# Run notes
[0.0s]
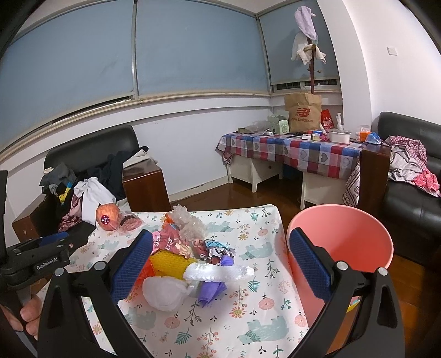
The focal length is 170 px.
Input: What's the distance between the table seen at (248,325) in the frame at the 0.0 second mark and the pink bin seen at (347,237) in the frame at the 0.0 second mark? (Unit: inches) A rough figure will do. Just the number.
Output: 12
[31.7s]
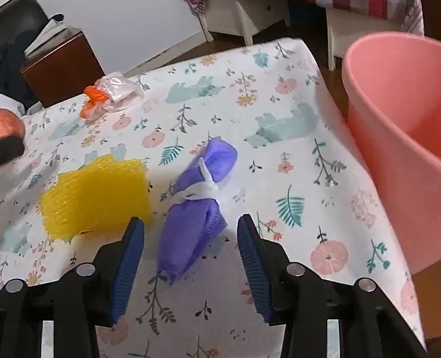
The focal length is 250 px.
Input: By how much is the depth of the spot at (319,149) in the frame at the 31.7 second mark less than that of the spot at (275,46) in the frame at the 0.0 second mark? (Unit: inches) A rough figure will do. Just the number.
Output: 53
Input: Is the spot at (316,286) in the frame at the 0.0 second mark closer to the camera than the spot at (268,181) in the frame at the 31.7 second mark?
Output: Yes
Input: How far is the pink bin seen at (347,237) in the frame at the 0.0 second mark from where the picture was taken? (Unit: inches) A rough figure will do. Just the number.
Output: 12
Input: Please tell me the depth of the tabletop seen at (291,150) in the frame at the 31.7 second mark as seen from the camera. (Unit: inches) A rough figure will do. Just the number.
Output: 7
